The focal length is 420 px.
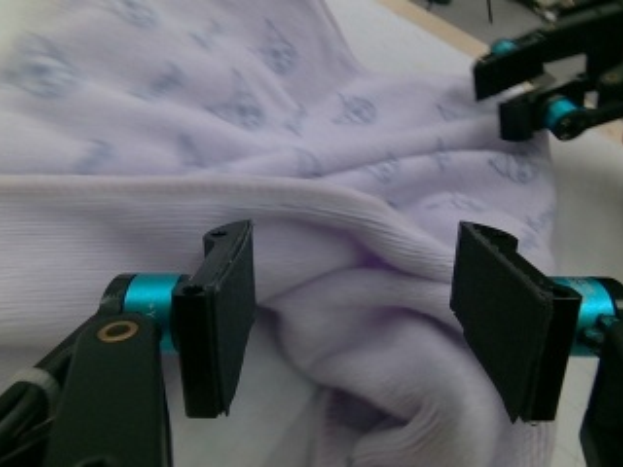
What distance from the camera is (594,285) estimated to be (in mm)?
78

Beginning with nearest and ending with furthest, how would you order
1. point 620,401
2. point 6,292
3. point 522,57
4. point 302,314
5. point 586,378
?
point 620,401, point 6,292, point 302,314, point 586,378, point 522,57

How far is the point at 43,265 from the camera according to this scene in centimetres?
9.8

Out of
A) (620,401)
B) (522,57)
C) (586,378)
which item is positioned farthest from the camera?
(522,57)

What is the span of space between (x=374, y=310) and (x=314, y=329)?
0.018 metres

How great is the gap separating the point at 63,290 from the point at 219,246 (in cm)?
4.2

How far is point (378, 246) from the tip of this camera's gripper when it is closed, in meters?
0.009

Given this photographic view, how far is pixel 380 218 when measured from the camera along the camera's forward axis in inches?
4.27

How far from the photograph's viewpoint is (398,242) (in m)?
0.108

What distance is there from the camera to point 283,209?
0.112 meters

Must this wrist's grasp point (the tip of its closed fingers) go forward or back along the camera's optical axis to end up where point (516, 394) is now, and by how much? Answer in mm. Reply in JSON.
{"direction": "back", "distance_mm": 43}

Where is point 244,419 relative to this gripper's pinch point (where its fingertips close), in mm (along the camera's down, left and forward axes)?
(50, 31, 16)

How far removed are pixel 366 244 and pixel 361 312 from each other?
18mm

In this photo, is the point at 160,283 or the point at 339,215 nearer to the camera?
the point at 160,283

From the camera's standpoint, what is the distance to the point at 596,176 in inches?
11.30

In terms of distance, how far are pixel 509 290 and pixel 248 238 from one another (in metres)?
0.052

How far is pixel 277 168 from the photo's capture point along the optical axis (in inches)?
6.65

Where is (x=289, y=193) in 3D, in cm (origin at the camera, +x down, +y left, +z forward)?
(-1.0, 0.6, 11.0)

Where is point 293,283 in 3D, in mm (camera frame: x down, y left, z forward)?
(14, 5, 116)

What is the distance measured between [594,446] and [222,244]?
7.3cm

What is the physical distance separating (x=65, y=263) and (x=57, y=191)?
0.017m

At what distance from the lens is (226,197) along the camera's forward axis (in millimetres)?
114

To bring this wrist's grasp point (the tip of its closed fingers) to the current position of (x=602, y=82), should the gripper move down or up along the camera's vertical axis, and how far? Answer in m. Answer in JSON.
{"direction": "up", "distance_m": 0.076}

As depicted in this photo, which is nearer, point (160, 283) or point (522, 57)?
point (160, 283)

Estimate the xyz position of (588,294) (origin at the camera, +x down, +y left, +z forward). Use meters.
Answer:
(0.011, -0.050, 0.075)

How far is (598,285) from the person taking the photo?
7.8 cm

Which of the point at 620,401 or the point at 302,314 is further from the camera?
the point at 302,314
